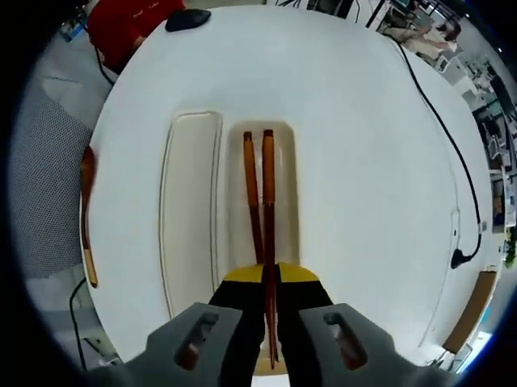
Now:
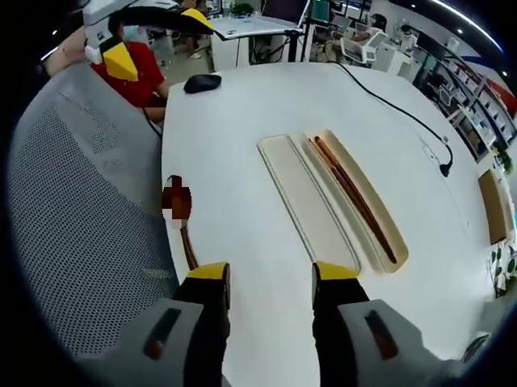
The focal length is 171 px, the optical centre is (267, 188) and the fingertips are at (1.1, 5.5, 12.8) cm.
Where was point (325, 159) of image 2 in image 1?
[252, 177]
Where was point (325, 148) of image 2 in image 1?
[269, 160]
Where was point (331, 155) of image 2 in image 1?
[270, 176]
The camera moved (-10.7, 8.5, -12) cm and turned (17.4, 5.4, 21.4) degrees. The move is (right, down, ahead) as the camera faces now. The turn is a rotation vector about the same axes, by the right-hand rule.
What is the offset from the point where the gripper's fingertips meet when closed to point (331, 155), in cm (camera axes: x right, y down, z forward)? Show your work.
In image 1: (270, 176)
Lens distortion: small
Corrected for the turn = (270, 176) rotated by (-17.4, -5.4, -21.4) degrees = (259, 230)
Shift in y = 230 − 155 = 75 px
Pixels from centre = 230 − 188 = 42 px
Depth = (focal length × move down − pixels from centre × move ahead) / shift = (171 × 8.5 − 42 × (-12)) / 75 = (1453.5 − (-504)) / 75 = 1957.5 / 75 = 26.1 cm
Right of the camera ≈ 10.3 cm
Down from the camera ≈ -5.4 cm
Offset = (right, down, depth) − fingertips = (10.3, -5.4, 26.1) − (1.1, 5.5, 12.8) = (9.2, -10.9, 13.3) cm
Is that point where the fingertips would close? no
